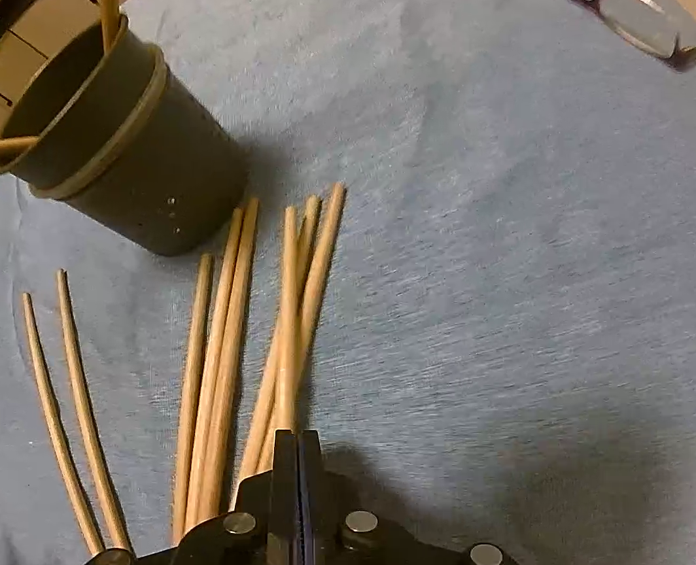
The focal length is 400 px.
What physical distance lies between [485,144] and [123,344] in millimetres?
198

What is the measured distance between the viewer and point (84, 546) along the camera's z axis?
14.6 cm

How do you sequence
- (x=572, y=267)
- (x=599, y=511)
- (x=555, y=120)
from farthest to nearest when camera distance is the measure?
(x=555, y=120), (x=572, y=267), (x=599, y=511)

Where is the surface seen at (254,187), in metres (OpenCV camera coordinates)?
(-0.044, -0.047, 0.188)

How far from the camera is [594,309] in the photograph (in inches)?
5.08

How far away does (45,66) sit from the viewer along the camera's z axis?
128 mm

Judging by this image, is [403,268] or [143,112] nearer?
[143,112]

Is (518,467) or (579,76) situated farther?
(579,76)

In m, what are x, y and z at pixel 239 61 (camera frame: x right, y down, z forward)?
(-0.065, -0.149, 0.231)

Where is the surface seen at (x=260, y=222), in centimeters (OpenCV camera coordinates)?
(-3.9, -2.8, 18.0)

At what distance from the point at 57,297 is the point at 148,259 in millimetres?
85

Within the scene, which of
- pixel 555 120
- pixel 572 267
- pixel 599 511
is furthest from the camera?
pixel 555 120

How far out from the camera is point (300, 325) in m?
0.152

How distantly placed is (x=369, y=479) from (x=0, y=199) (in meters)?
0.431

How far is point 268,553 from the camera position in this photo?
6.4 cm

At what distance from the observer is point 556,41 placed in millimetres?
173

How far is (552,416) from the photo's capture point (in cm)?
12.1

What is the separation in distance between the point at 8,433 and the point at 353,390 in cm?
24.7

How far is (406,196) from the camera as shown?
0.164m

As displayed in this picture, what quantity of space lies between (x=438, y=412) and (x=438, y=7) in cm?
22.8

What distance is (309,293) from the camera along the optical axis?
0.512 feet

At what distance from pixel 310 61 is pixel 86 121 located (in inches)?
5.73
